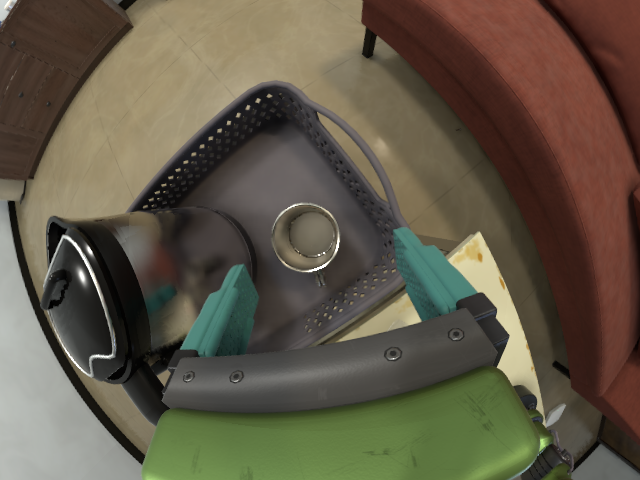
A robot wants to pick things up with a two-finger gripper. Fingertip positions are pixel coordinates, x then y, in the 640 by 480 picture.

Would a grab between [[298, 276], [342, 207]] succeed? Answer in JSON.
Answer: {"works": true}

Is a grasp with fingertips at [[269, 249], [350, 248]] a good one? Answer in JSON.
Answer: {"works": true}

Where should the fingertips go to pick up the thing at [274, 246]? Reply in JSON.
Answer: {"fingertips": [[294, 202], [330, 265]]}

